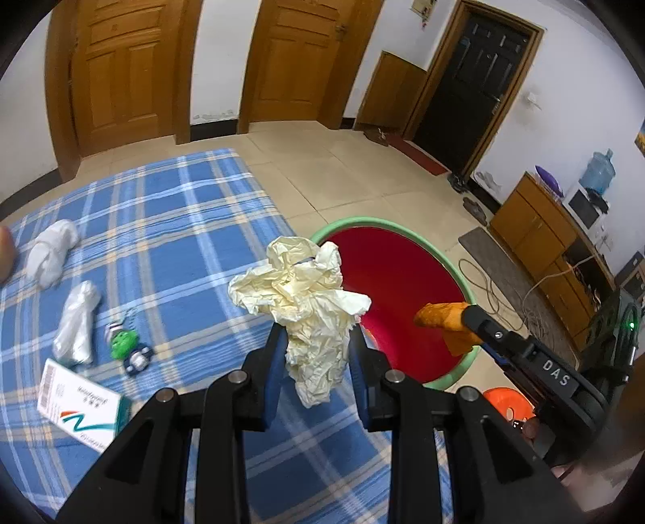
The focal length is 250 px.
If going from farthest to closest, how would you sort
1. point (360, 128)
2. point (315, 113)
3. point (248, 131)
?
point (360, 128) → point (315, 113) → point (248, 131)

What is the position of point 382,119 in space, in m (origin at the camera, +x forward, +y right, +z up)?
(2.208, 0.658, 1.542)

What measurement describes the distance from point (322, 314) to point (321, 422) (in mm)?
107

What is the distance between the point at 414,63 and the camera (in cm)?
171.7

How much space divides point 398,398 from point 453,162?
2.796 metres

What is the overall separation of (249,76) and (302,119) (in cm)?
83.5

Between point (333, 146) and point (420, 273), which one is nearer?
point (420, 273)

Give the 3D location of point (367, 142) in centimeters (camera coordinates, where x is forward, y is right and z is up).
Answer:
(205.1, 43.8, 114.4)

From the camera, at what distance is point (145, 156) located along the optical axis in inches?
46.61

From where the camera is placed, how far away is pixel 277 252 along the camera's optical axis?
4.78 inches

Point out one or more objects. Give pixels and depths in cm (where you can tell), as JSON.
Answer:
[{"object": "crumpled pale-yellow paper wad", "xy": [306, 298], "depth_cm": 10.8}, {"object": "printed box", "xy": [81, 398]}, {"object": "orange peel", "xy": [439, 317], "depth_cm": 18.5}, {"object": "blue plaid tablecloth", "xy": [181, 225], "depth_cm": 23.5}, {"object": "green key-ring toy", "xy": [124, 346]}]

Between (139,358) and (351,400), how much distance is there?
164mm

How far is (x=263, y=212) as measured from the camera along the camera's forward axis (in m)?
0.276

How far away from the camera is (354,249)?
365 mm

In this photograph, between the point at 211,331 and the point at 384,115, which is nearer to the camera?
the point at 211,331

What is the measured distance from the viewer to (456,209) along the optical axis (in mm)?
1684

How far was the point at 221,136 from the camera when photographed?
1500 millimetres

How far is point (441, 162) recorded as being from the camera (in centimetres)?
232.5
